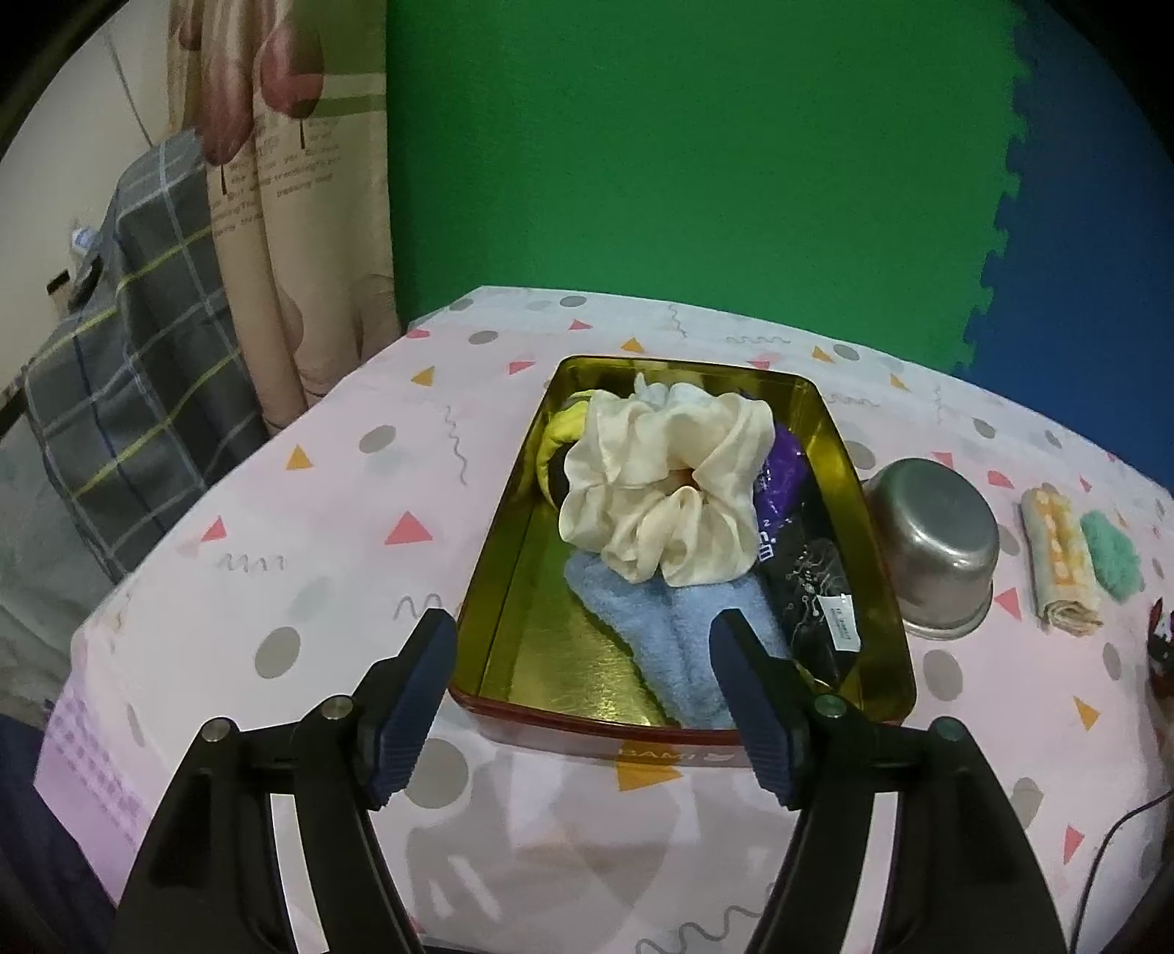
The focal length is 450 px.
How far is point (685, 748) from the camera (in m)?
0.134
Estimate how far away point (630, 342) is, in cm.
41.0
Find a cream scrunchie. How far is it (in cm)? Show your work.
Location: (633, 508)
Opposite edges: (565, 468), (750, 495)
Apparent size = sqrt((750 - 565)**2 + (495 - 468)**2) = 187 px
True size ~ 7.7 cm
Distance = focal length * true size / apparent size = 450 * 7.7 / 187 = 18.5 cm
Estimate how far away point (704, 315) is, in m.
0.455
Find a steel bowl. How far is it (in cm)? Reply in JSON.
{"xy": [935, 525], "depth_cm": 18.9}
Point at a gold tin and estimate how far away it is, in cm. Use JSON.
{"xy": [544, 677], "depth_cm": 18.8}
